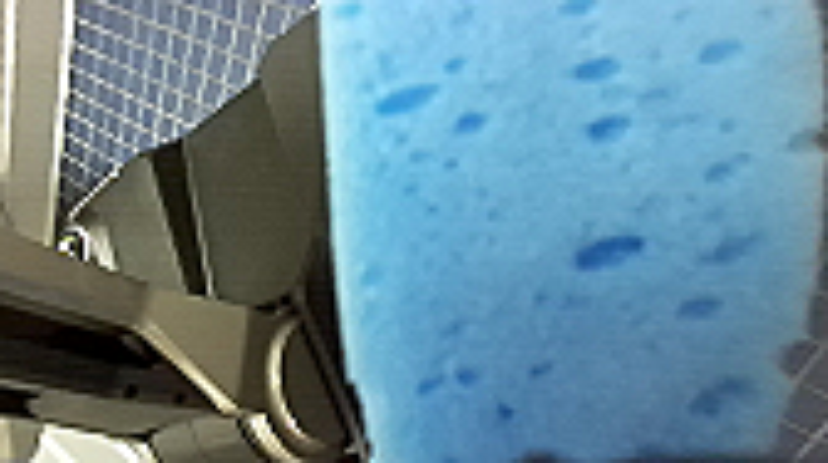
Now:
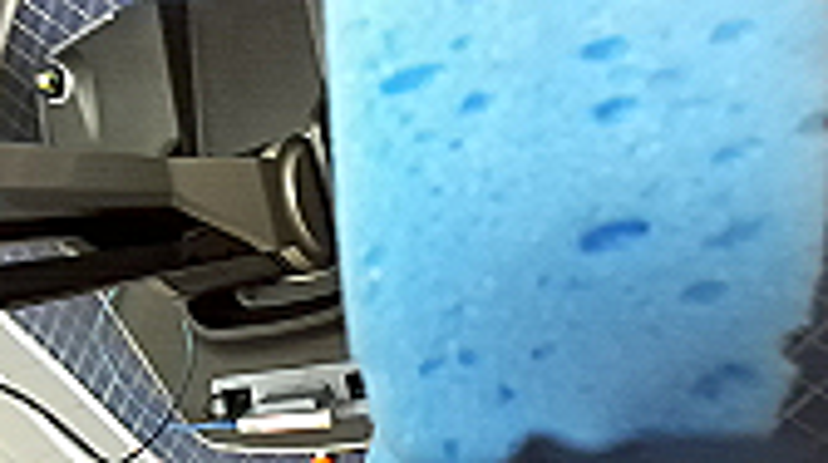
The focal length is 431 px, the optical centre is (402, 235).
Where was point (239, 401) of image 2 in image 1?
out of view
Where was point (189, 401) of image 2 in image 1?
out of view
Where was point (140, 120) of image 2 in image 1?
[152, 277]
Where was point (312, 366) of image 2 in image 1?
out of view
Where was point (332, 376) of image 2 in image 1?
out of view
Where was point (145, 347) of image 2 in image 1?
out of view
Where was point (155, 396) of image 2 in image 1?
out of view
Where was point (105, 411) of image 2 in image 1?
out of view
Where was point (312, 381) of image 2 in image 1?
out of view
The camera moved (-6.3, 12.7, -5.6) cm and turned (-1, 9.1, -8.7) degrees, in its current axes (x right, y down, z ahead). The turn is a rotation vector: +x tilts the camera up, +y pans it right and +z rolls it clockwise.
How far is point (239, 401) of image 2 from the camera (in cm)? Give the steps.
Match in image 1: out of view, so can't triangulate
Estimated depth ≈ 46.8 cm
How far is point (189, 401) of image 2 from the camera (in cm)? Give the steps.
Match in image 1: out of view, so can't triangulate
Estimated depth ≈ 49.3 cm
